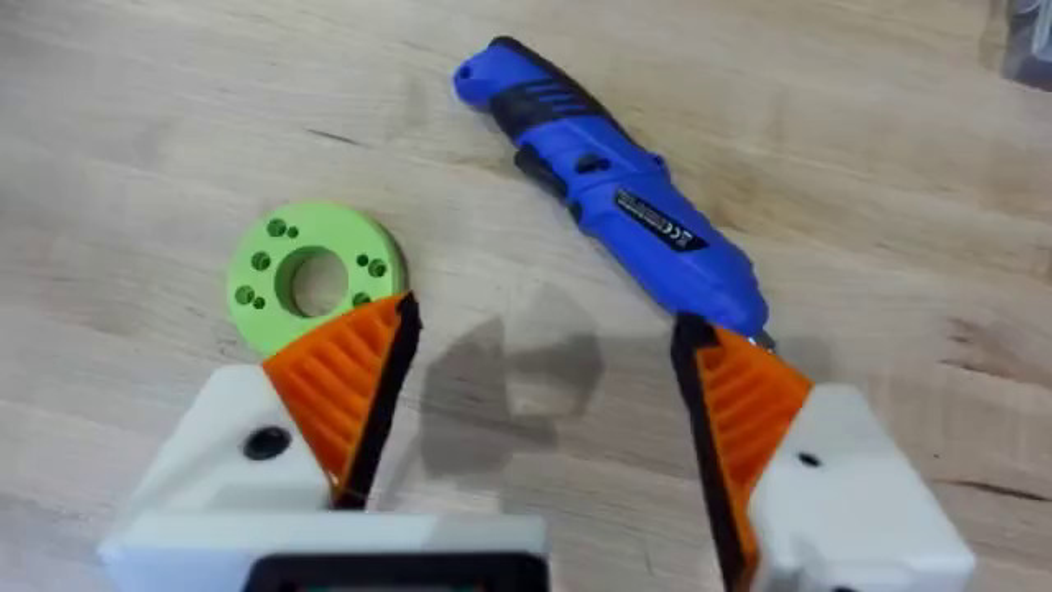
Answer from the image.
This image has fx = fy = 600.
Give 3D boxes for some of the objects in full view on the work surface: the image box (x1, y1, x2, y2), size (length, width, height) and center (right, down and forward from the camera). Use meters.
blue electric screwdriver: [454, 36, 768, 340], [0.198, 0.050, 0.043], [0.043, -0.053, 0.312] m
green plastic ring: [227, 202, 406, 357], [0.089, 0.066, 0.020], [-0.113, -0.015, 0.320] m

